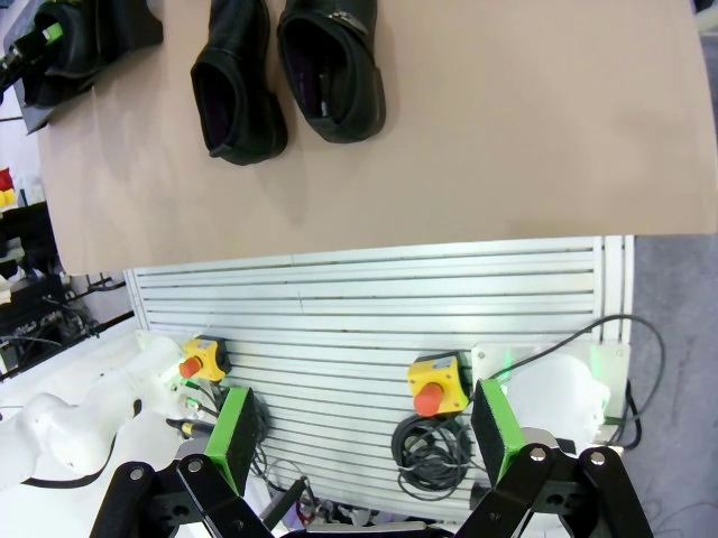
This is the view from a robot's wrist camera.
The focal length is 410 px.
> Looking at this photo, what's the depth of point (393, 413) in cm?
70.6 centimetres
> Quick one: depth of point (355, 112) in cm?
34.9 centimetres
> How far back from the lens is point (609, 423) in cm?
50.8 centimetres
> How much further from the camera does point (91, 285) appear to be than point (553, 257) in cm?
165.2 centimetres
